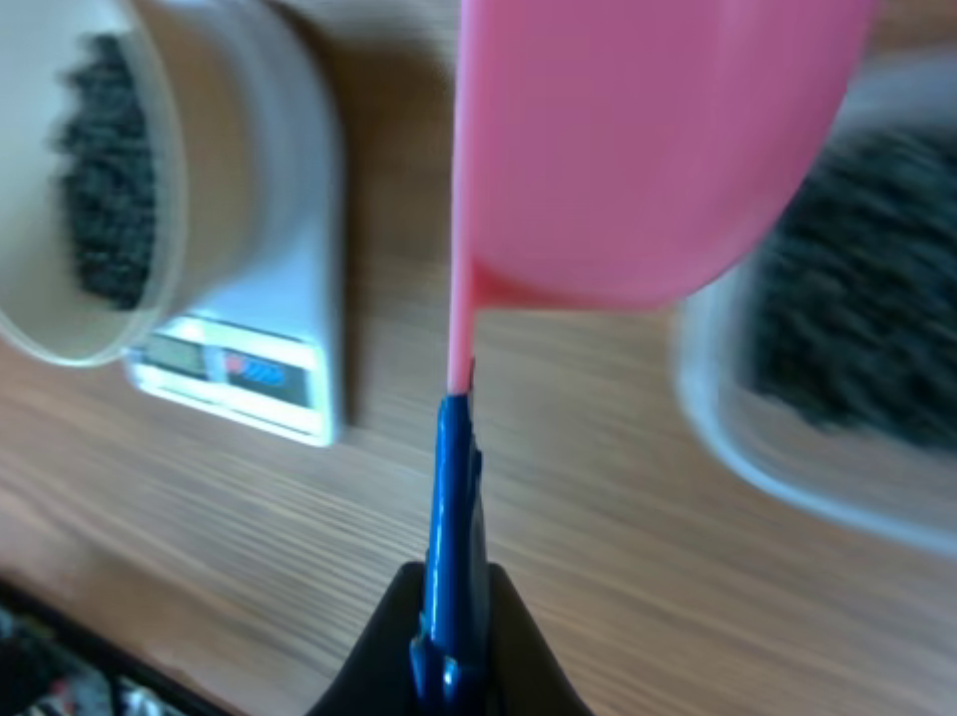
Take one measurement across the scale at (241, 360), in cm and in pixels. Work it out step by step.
True size: about 20.3 cm
Opposite edges: (228, 417), (296, 36)
Size in pixels = sqrt((296 - 228)^2 + (417 - 36)^2) = 387 px
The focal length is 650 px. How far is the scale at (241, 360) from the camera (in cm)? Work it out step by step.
Distance from the camera = focal length * true size / size in pixels = 650 * 20.3 / 387 = 34.1 cm
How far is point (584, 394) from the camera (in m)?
0.283
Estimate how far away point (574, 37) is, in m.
0.083
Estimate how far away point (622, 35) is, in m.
0.083
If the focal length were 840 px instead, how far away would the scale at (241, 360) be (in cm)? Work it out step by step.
Distance from the camera = focal length * true size / size in pixels = 840 * 20.3 / 387 = 44.1 cm
